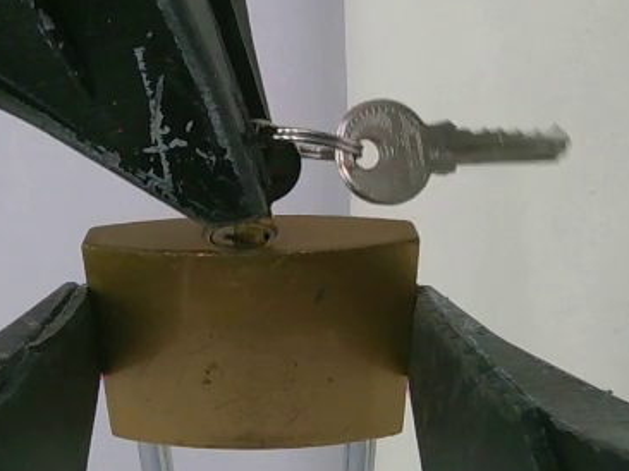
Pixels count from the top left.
Q: Looking from the camera, where would a wedge on the rectangular brass padlock stop it from drifting sideways into the key at pixel (418, 150), right or left?
(a) left
(b) right
A: (b) right
Q: To carry something from the key at pixel (418, 150) over to the rectangular brass padlock, which direction in the camera image does the arm travel, left or right?
(a) right
(b) left
A: (b) left
